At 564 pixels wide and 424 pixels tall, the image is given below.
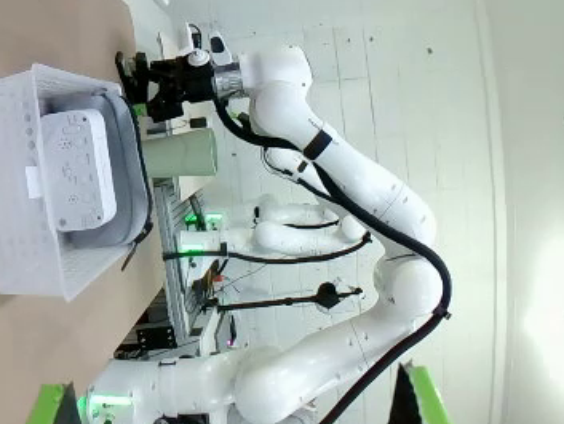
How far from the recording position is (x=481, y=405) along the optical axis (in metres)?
4.157

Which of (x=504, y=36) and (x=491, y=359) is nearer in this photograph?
(x=504, y=36)

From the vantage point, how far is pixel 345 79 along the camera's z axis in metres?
4.042

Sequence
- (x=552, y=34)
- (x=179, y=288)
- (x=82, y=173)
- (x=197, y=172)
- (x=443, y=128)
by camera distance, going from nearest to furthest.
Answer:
1. (x=82, y=173)
2. (x=197, y=172)
3. (x=179, y=288)
4. (x=552, y=34)
5. (x=443, y=128)

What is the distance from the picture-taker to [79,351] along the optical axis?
0.693 meters

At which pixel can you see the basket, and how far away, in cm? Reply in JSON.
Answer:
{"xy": [8, 221], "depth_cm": 48.3}

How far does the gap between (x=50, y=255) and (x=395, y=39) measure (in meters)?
3.838

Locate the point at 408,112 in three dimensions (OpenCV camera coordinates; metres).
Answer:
(0.906, -0.701, 4.010)

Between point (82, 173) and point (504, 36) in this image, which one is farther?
point (504, 36)

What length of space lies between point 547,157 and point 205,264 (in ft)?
6.770

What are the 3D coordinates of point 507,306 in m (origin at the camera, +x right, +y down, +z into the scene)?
(1.634, 0.656, 3.919)

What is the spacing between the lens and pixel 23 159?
470 millimetres

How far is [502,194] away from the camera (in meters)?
3.843

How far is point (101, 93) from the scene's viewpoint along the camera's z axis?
0.657 m

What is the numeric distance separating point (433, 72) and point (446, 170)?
693 mm

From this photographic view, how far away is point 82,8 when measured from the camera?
840mm

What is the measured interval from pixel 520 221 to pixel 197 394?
10.195ft

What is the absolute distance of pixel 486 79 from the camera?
3876mm
